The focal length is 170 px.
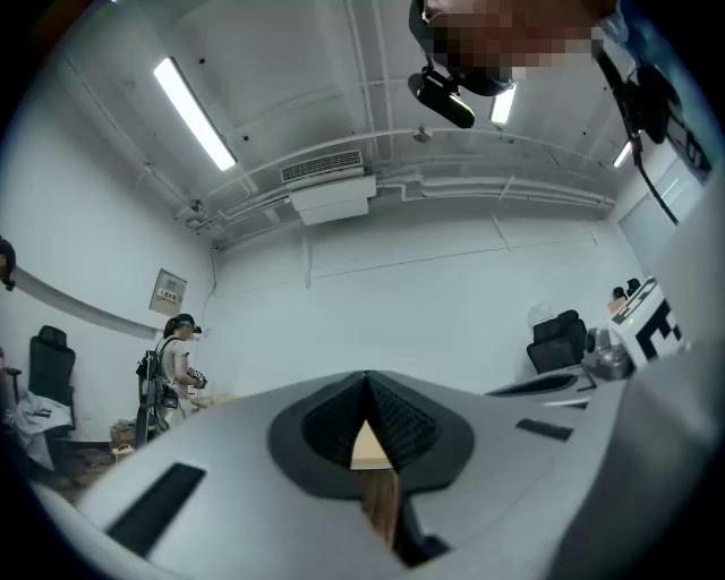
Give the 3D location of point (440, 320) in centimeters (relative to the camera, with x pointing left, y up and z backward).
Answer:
(-72.2, -28.9, -151.5)

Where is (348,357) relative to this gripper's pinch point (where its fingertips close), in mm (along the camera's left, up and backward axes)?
(145, -585, -1424)

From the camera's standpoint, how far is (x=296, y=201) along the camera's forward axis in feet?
5.401

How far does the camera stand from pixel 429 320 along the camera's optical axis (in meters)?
1.530

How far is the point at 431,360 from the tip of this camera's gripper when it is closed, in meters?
1.541

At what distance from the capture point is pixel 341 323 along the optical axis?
5.448 feet

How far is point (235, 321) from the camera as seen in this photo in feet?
6.186

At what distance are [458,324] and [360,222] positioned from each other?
5.302ft

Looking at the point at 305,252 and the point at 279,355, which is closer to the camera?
the point at 279,355

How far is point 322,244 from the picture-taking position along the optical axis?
2066mm

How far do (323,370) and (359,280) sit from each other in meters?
0.977

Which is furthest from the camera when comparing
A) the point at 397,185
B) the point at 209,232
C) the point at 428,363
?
the point at 209,232

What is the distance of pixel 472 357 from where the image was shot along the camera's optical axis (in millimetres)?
1343

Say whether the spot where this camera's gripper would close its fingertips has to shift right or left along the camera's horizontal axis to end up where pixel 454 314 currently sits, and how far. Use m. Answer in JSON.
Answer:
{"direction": "right", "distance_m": 0.863}

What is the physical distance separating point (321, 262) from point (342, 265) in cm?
28.3

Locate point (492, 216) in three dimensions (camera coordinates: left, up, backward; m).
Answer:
(-1.664, 0.935, -1.809)

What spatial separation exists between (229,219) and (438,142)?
2.804 m

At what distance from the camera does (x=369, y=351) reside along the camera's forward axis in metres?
1.523

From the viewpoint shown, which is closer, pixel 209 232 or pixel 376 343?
pixel 376 343

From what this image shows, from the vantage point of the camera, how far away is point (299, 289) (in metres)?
1.876

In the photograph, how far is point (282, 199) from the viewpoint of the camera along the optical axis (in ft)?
6.094

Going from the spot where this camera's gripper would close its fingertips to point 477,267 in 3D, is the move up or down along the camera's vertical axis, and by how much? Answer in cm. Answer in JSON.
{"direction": "up", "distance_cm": 28.1}

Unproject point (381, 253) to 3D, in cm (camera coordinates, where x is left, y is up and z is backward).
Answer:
(-20.2, 40.2, -187.3)

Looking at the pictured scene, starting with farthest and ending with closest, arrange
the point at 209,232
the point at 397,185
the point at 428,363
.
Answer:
the point at 209,232
the point at 397,185
the point at 428,363

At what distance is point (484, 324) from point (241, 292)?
9.369 feet

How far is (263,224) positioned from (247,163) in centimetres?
92.0
